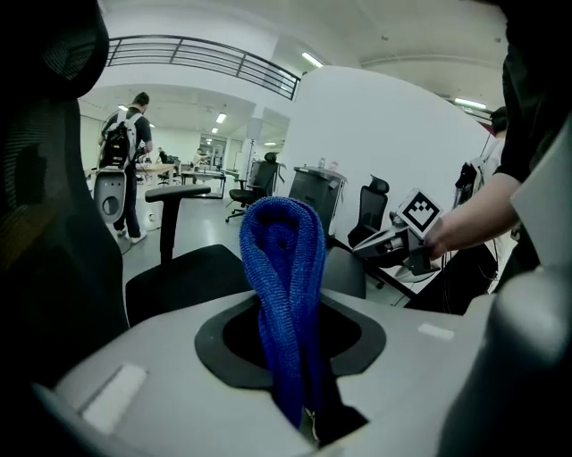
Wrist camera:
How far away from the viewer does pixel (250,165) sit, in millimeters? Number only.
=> 2579
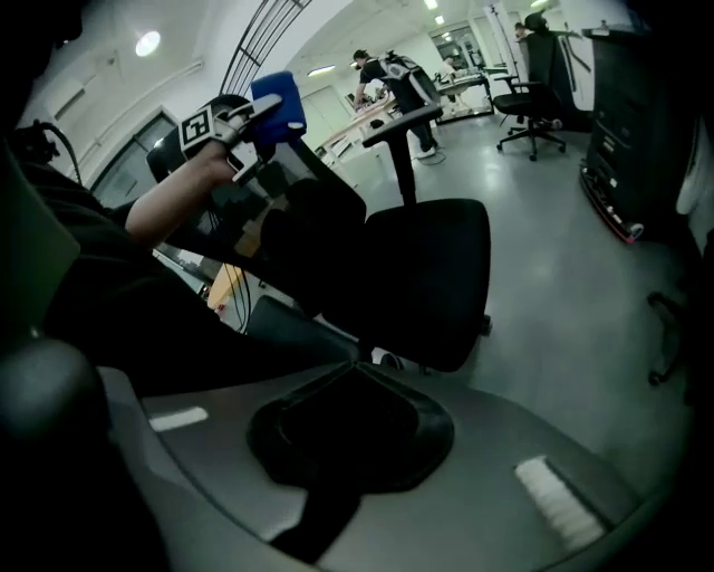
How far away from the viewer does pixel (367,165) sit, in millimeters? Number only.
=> 2583
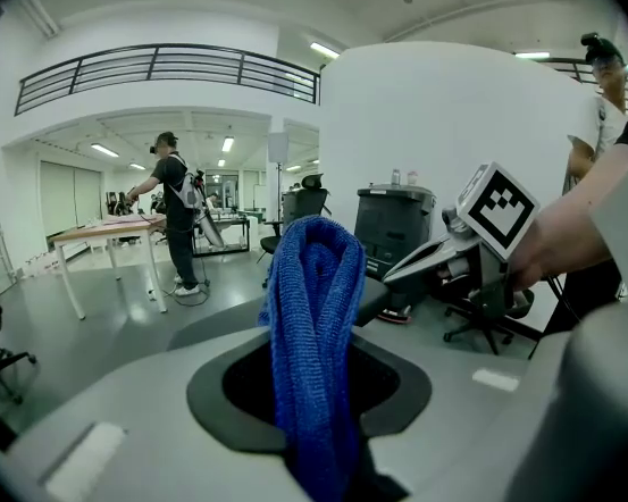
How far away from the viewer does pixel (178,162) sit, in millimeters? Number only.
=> 1074
